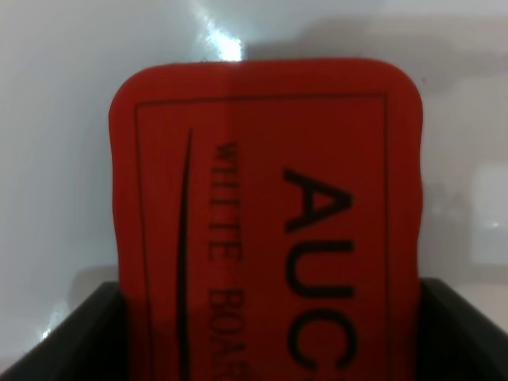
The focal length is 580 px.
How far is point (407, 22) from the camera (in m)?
0.12
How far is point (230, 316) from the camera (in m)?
0.10
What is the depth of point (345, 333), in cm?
9.8
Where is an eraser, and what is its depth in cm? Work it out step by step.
Position in the image: (267, 222)
Opposite edges: (115, 222), (419, 222)
Size in pixels = 419 - 115 = 304 px
Real size ≈ 5.1 cm
Distance = focal length × real size / size in pixels = 580 × 5.1 / 304 = 9.7 cm
